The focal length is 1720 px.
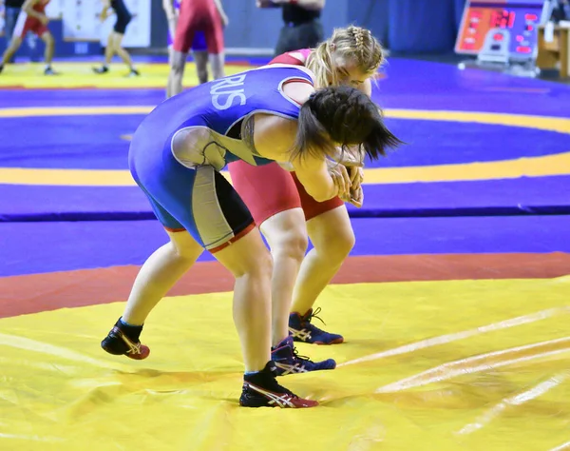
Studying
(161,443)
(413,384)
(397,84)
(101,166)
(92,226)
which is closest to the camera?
(161,443)

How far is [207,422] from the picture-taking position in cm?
448

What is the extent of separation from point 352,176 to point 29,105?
44.4 ft

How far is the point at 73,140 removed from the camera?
14.4 metres

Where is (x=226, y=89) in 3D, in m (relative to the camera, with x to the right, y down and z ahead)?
(-0.17, -0.39, 4.89)

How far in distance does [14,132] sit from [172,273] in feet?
32.6

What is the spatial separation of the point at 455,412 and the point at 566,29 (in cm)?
1930

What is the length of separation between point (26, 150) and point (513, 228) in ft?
17.2

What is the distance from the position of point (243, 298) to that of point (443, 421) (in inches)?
26.6

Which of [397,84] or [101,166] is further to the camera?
[397,84]

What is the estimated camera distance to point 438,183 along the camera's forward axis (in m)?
11.0

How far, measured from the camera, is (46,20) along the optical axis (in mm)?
25755

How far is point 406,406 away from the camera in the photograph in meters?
4.71

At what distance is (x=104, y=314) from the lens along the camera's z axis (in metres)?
6.41

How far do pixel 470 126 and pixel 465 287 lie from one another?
29.4ft

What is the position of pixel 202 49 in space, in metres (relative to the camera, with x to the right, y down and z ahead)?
(-0.70, -1.51, 14.70)

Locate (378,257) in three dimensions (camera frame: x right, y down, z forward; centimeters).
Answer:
(44, 15, 802)

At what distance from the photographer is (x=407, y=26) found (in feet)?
111

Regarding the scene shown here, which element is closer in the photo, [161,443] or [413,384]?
[161,443]

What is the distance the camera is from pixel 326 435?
172 inches

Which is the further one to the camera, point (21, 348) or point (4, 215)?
point (4, 215)

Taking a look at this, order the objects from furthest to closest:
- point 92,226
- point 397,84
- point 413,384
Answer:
point 397,84
point 92,226
point 413,384

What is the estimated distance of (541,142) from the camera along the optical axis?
45.5 ft
